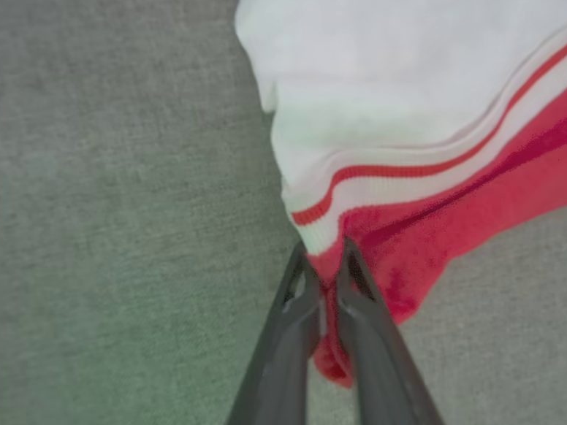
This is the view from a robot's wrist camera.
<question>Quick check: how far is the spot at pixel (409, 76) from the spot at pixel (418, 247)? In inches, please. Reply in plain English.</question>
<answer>The distance is about 1.9 inches.</answer>
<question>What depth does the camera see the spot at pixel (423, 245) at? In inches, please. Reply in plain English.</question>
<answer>About 4.0 inches from the camera.</answer>
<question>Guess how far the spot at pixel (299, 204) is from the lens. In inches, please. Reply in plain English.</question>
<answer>About 3.5 inches from the camera.</answer>
